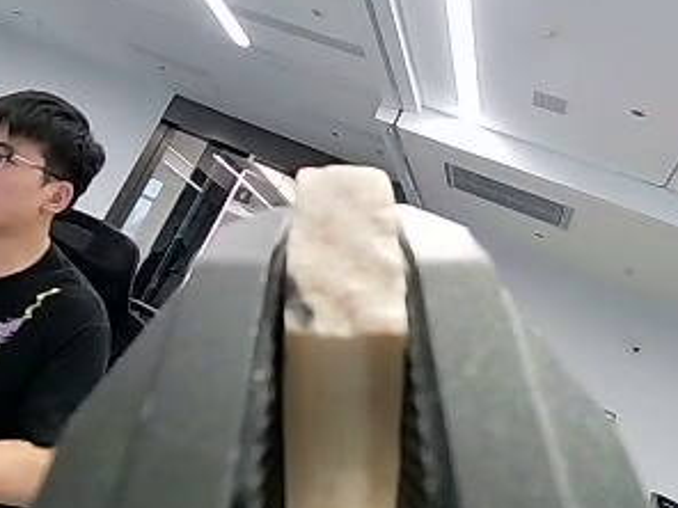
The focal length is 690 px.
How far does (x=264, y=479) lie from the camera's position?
2.50 inches

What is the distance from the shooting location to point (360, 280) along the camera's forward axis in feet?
0.251

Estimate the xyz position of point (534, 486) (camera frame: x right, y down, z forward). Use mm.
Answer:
(15, 17, 53)

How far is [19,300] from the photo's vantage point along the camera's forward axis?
1127mm

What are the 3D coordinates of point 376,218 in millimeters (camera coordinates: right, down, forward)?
(5, -5, 85)

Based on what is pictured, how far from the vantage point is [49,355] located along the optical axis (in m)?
1.128

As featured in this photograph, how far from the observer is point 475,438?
5.6 centimetres

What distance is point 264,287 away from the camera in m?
0.074

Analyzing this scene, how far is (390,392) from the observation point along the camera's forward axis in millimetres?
73

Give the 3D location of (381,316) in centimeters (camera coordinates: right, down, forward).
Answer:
(0.4, 0.6, 7.2)

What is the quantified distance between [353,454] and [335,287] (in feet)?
0.062

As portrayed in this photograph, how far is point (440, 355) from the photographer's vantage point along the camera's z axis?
0.208 feet

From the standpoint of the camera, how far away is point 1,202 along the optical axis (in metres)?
1.096
